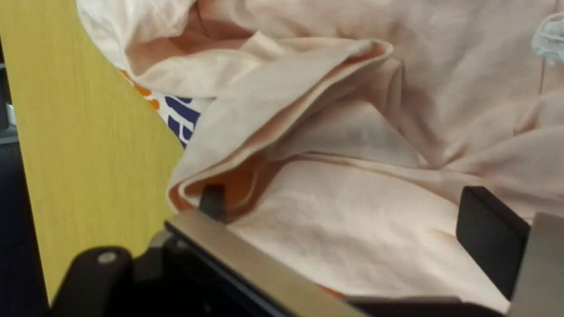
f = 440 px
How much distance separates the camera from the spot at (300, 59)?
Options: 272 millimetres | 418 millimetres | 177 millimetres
177 millimetres
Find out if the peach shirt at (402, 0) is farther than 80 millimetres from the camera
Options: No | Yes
Yes
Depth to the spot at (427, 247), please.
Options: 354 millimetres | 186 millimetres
186 millimetres
